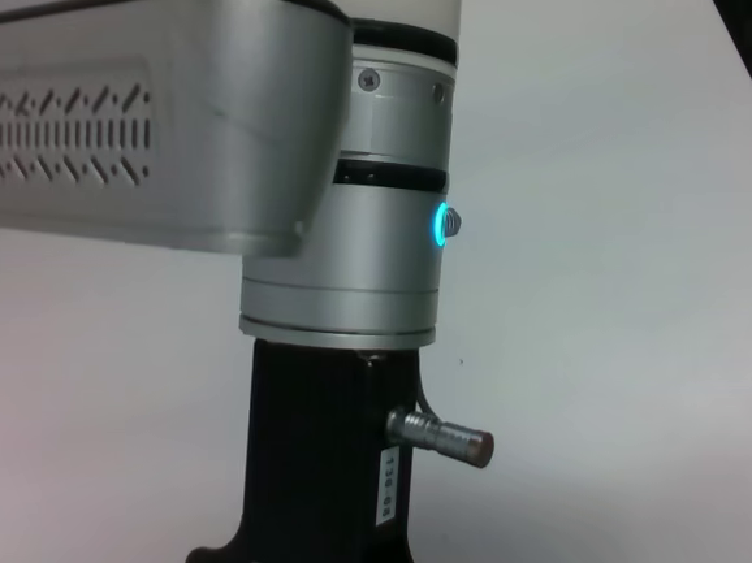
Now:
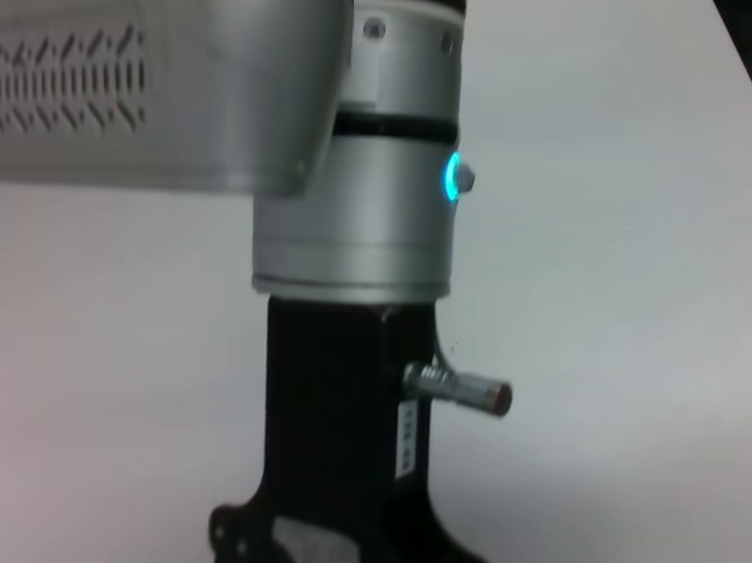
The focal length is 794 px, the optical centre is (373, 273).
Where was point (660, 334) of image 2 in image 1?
[658, 347]
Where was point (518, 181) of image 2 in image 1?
[515, 191]
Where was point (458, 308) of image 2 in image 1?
[454, 319]
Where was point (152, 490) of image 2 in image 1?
[144, 502]
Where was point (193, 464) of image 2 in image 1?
[185, 476]
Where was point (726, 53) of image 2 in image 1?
[726, 63]
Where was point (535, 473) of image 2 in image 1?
[531, 487]
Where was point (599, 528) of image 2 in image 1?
[595, 543]
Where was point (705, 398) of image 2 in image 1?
[704, 412]
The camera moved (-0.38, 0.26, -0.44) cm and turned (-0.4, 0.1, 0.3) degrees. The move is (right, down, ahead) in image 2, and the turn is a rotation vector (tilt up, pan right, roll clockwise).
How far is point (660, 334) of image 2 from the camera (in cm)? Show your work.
In image 1: (658, 347)
Lens distortion: small
Corrected for the turn = (658, 347) rotated by (0.4, -0.1, -0.3) degrees = (657, 340)
Shift in y = 340 - 334 = 6 px, too small to triangulate
Depth ≈ 47.5 cm
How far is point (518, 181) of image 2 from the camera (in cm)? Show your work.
In image 1: (515, 191)
Lens distortion: small
Corrected for the turn = (515, 191) rotated by (0.4, -0.1, -0.3) degrees = (513, 185)
Shift in x = 513 - 518 = -5 px, too small to triangulate
Depth ≈ 52.7 cm
